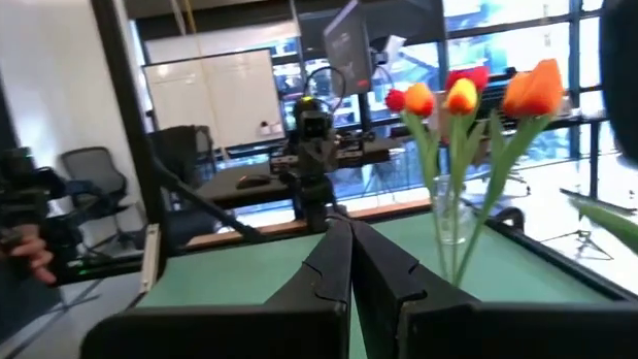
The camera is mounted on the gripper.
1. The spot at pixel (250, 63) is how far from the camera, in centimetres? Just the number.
328.7
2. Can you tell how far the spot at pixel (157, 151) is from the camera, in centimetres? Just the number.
237.0
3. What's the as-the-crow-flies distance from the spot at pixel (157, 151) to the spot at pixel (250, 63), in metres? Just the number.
1.393
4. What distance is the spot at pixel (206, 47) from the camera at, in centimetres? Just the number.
346.7
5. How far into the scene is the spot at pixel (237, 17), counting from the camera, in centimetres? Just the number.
344.2
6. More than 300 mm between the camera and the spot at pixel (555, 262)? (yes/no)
Yes
